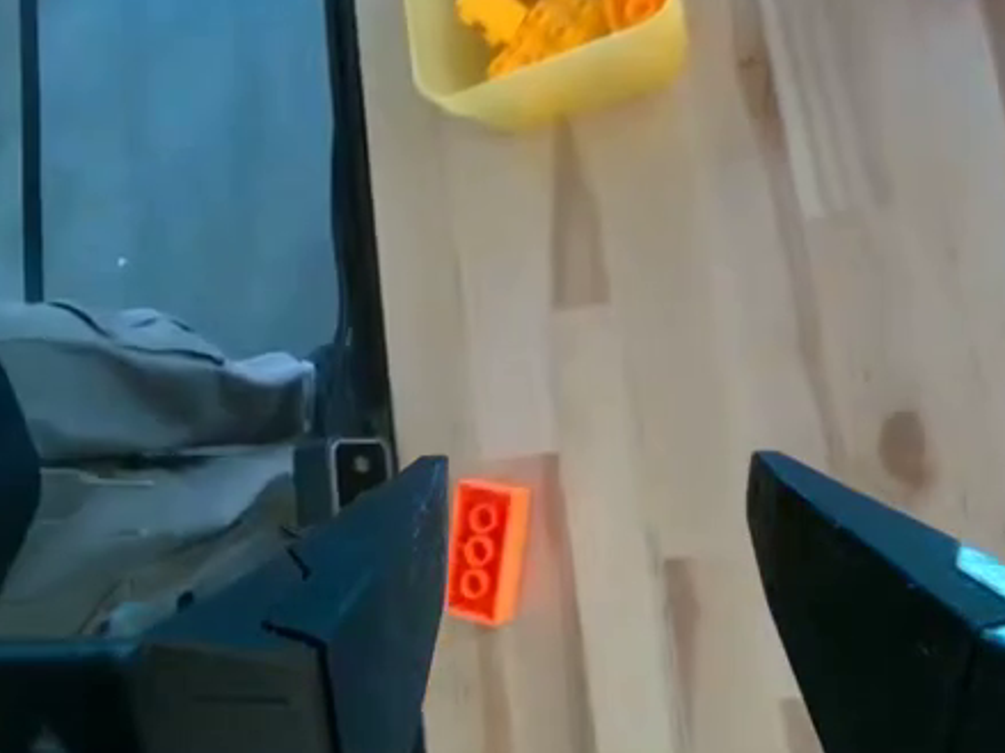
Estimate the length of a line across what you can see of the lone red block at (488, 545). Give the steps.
Real size ≈ 7.0 cm
Edges: (481, 623), (494, 481)
Size in the image = √((494 - 481)² + (623 - 481)²) = 143 px
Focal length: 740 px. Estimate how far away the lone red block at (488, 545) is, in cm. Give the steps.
Distance from the camera = focal length × real size / size in the image = 740 × 7.0 / 143 = 36.2 cm
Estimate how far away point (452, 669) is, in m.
0.381
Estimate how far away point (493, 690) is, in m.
0.371
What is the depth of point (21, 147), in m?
1.870
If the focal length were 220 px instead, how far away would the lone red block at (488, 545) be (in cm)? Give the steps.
Distance from the camera = focal length × real size / size in the image = 220 × 7.0 / 143 = 10.8 cm
